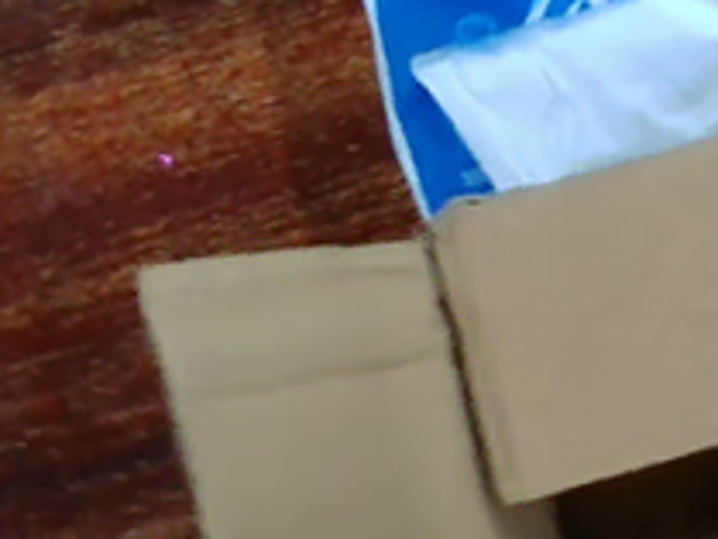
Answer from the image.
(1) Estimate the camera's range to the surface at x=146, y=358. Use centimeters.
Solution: 45.7 cm.
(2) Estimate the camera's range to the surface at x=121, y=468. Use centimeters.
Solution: 45.6 cm.
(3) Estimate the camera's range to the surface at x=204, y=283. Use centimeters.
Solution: 26.8 cm.
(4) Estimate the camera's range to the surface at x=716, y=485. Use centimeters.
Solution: 41.0 cm.
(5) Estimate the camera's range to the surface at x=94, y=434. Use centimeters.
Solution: 45.9 cm.
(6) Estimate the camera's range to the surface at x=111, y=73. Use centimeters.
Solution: 46.7 cm.
